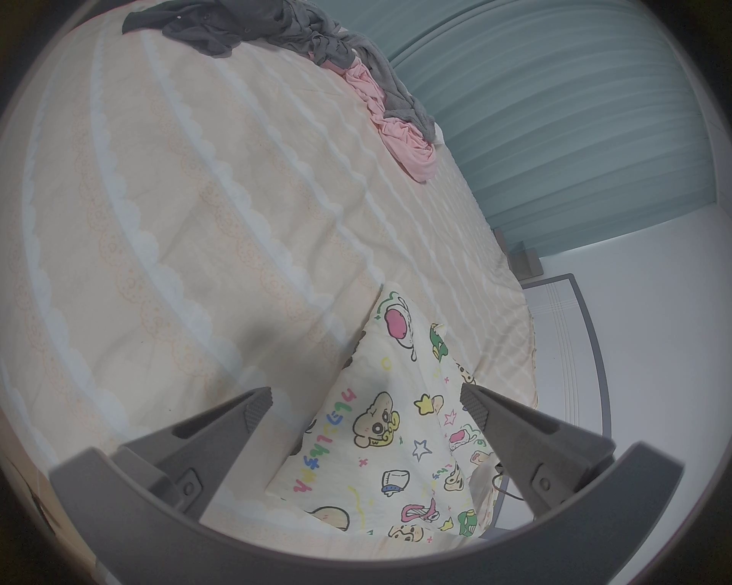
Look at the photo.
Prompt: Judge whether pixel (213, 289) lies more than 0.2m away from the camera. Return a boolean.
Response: false

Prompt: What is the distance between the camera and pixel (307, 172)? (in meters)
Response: About 0.183m from the camera.

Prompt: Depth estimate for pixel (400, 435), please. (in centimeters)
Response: I'd estimate 14.4cm.

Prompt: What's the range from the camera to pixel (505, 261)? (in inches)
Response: It's 36.1in away.

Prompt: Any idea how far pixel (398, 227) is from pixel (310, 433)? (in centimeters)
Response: Estimated: 26.4cm.

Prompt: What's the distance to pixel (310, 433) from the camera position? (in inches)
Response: The depth is 4.7in.

